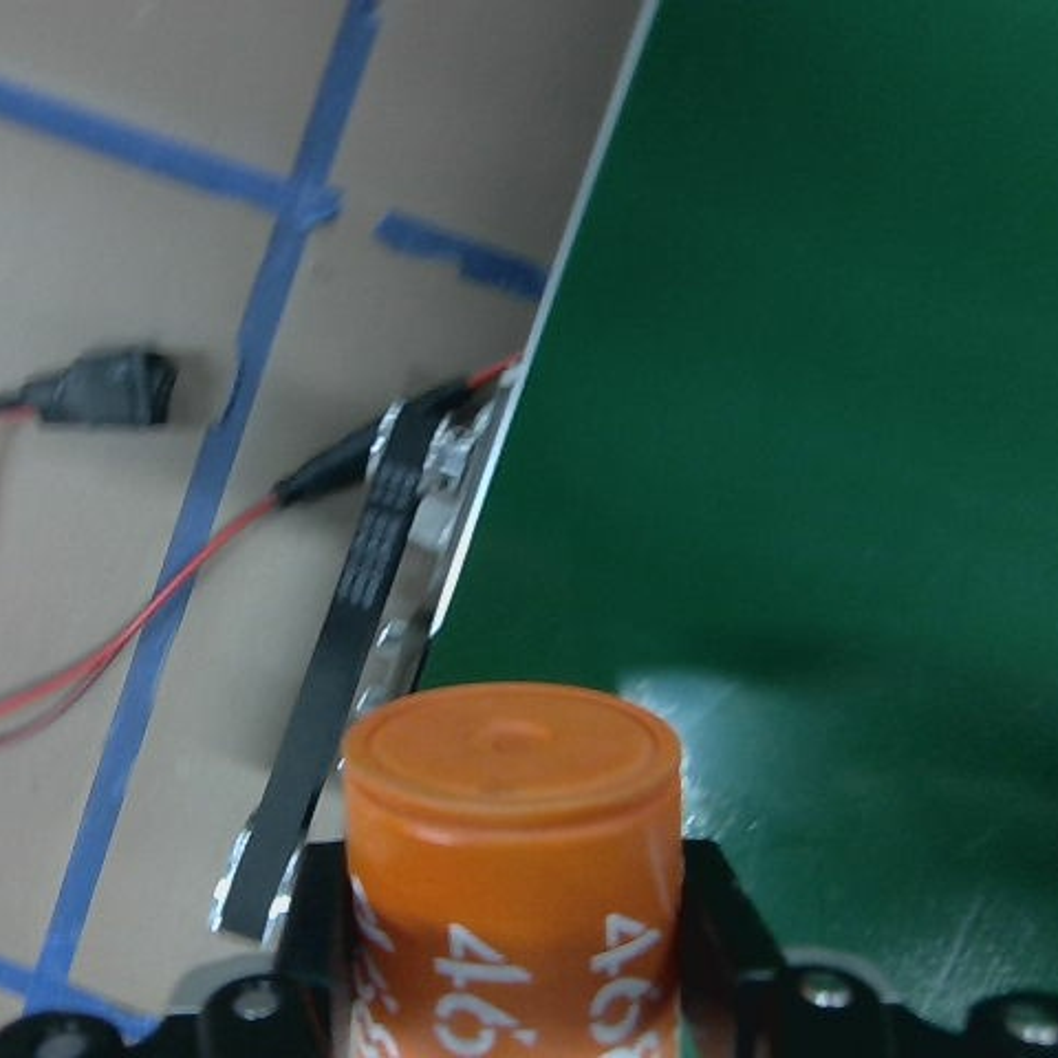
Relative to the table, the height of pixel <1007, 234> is seventy-three millimetres.
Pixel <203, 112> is zero millimetres above the table.
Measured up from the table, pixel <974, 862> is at seventy-four millimetres.
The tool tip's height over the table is one hundred twenty-five millimetres.
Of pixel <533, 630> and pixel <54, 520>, pixel <533, 630> is higher.
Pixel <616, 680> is seventy-three millimetres above the table.
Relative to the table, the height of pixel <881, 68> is seventy-two millimetres.
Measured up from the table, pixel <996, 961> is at seventy-five millimetres.
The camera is two hundred seventy-eight millimetres above the table.
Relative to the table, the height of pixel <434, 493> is forty-seven millimetres.
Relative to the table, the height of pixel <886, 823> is seventy-four millimetres.
